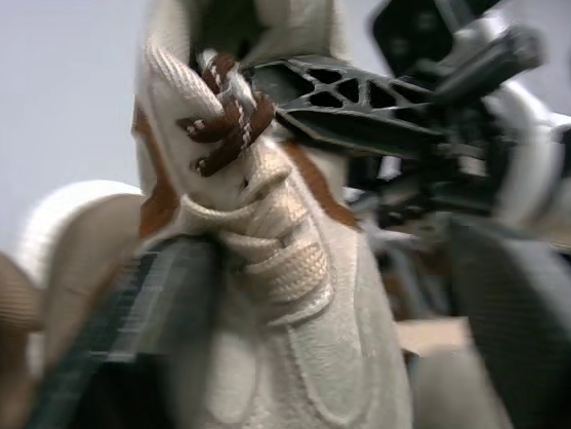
extra depth of pixel 403,167 over pixel 308,0: 3.7cm
nearer of pixel 478,144 and pixel 446,57: pixel 478,144
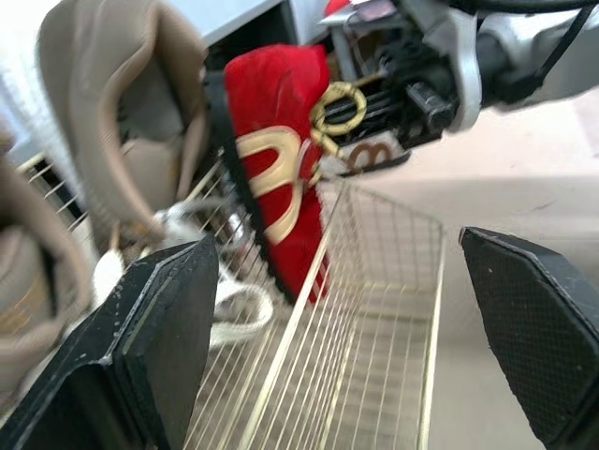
extra depth of pixel 27,247 over pixel 479,256: 4.2cm
nearer of pixel 551,428 and pixel 408,80: pixel 551,428
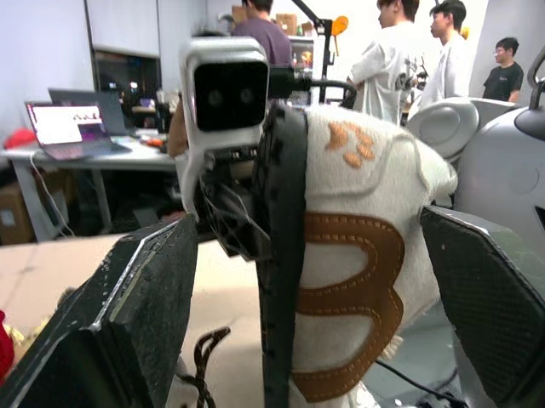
extra depth of pixel 418,213 over pixel 540,285: 4.4cm
nearer of pixel 340,266 and pixel 121,377: pixel 121,377
